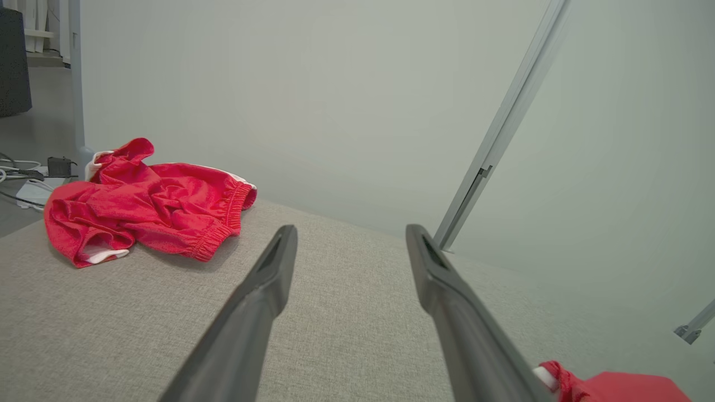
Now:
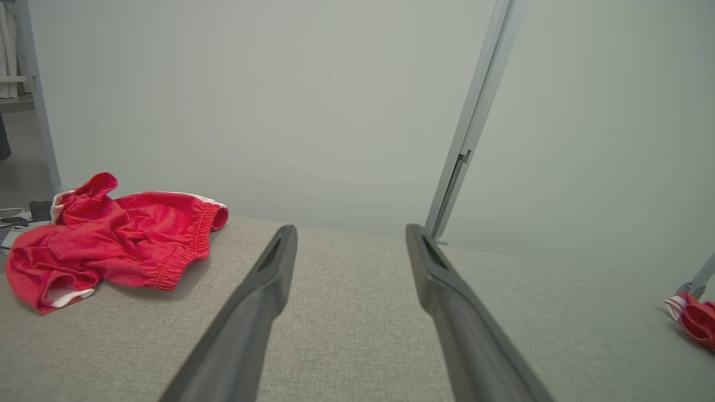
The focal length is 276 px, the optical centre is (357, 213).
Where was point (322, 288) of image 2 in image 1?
[346, 280]
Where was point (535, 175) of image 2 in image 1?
[551, 199]
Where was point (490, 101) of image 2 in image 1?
[518, 120]
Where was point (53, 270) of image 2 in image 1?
[91, 226]
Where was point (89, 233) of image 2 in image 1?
[129, 194]
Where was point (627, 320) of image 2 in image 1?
[630, 351]
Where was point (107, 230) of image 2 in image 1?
[145, 194]
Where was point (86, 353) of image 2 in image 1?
[121, 311]
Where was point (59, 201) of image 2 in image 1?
[97, 159]
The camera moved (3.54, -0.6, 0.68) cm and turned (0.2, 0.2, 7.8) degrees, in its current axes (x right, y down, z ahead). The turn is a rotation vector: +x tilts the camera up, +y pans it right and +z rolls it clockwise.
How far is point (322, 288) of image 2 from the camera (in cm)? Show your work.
In image 1: (346, 280)
Lens distortion: small
With the camera's turn undone = (346, 280) rotated by (-0.2, -0.2, -7.8) degrees = (354, 282)
Shift in x = 354 − 322 = 32 px
Pixels from centre = 354 − 357 = -3 px
Depth = (focal length × move right − pixels from centre × move ahead) / shift = (276 × 3.54 − (-3) × 0.68) / 32 = (977.04 − (-2.04)) / 32 = 979.08 / 32 = 30.6 cm
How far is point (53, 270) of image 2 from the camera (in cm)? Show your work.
In image 1: (91, 226)
Lens distortion: too large to triangulate
Depth ≈ 24.1 cm
